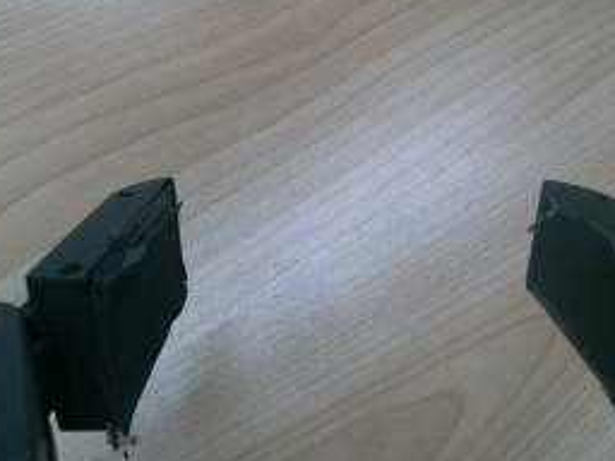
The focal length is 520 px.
* **3D distance between the surface at (1, 198) and the surface at (303, 114):** 10 centimeters
* **Distance (the surface at (395, 85), the surface at (462, 416)):** 11 centimeters
* **viewer distance to the surface at (395, 85):** 18 centimeters
* **proximity winner the surface at (133, 358) vs the surface at (265, 250):** The surface at (133, 358)
* **sensor-to-surface at (462, 416) distance:** 14 centimeters
